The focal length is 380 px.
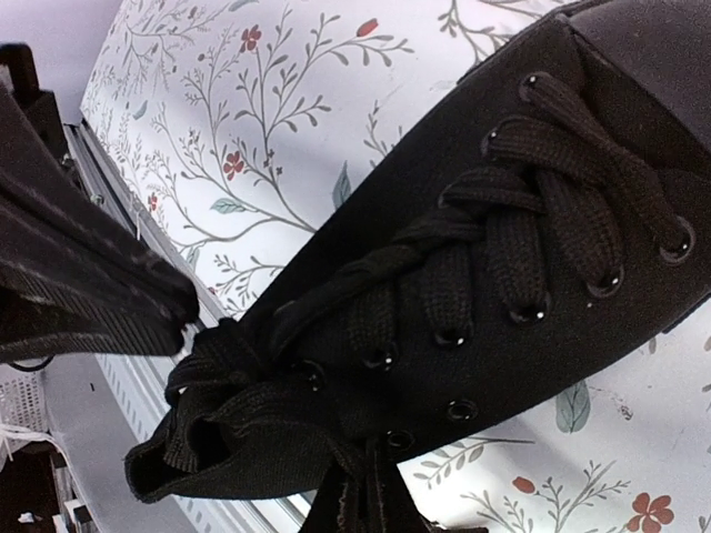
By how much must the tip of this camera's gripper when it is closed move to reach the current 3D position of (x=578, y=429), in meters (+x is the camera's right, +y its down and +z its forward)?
(0.070, 0.001, 0.006)

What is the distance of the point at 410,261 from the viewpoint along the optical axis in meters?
0.072

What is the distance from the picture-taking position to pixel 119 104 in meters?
0.290

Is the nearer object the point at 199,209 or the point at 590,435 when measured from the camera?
the point at 590,435

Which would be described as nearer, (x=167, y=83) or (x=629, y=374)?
(x=629, y=374)

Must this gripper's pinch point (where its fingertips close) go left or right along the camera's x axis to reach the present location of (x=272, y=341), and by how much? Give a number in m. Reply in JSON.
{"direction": "left", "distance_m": 0.019}

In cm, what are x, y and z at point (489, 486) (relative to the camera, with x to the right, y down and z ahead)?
(4.7, 8.0, 11.4)

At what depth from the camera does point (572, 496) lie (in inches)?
3.85

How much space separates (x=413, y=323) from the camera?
0.235 ft

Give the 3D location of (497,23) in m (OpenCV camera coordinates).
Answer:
(0.051, -0.088, 0.113)

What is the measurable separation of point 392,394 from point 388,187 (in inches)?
1.94

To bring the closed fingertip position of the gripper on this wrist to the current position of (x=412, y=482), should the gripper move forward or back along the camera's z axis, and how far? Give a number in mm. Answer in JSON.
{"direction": "forward", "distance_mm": 37}

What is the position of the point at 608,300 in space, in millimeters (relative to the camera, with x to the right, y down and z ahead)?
(48, 7, 61)

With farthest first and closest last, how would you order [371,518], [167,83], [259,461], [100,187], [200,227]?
[100,187] → [167,83] → [200,227] → [259,461] → [371,518]

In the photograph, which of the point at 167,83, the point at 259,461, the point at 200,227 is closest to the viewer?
the point at 259,461

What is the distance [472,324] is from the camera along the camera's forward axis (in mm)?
69

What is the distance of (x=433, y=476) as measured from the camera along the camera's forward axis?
126 millimetres

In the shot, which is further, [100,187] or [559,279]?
[100,187]

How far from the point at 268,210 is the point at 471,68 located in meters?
0.107

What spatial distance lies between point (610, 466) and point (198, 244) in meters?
0.218

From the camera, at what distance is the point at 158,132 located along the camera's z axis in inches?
9.33

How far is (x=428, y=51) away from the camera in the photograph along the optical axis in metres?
0.129

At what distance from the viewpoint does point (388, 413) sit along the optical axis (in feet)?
0.262

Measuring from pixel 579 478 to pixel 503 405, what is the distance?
6.2 centimetres

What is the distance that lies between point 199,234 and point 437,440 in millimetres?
171

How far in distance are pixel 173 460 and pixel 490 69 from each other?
12.9 cm

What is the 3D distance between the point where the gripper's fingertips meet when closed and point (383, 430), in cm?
1.8
